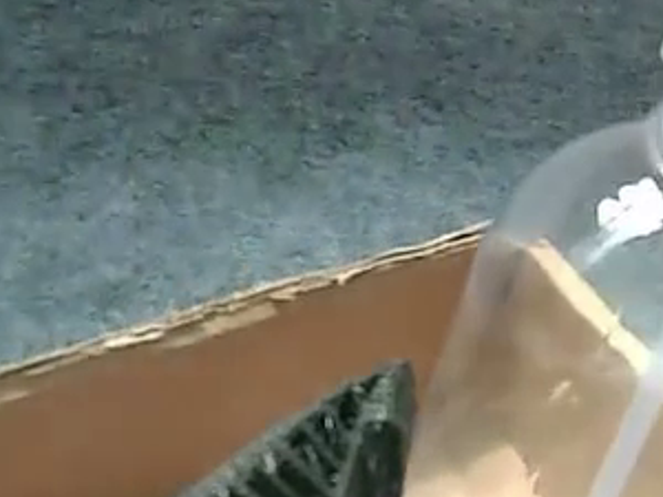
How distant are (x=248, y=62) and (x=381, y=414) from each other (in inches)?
6.55

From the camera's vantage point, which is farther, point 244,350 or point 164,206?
point 164,206

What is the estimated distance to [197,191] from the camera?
9.09 inches

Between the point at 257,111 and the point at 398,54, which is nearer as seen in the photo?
the point at 257,111

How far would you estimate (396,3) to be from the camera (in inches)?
11.73

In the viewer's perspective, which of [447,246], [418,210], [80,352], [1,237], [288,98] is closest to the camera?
[80,352]

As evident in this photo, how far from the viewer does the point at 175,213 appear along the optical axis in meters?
0.225

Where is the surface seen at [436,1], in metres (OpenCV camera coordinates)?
(0.032, -0.076, 0.303)

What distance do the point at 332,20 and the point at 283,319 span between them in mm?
149

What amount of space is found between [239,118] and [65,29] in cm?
5.1

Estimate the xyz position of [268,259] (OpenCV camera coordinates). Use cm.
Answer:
(-1.3, 0.2, 22.0)

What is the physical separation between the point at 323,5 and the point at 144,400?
0.167 meters

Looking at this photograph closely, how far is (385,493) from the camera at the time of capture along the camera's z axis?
0.118 meters

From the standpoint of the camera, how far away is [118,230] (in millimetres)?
220

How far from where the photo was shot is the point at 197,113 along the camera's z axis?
250 millimetres

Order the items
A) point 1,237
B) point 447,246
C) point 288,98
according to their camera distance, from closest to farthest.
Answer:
point 447,246 → point 1,237 → point 288,98

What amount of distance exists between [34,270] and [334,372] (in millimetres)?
71

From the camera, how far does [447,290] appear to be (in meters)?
0.171

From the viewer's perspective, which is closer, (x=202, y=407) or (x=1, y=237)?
(x=202, y=407)

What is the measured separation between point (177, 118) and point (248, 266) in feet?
0.163

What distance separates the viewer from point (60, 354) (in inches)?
5.61

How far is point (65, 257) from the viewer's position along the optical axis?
8.38 inches

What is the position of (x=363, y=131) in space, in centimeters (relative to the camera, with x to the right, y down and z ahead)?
(0.8, -3.0, 25.4)
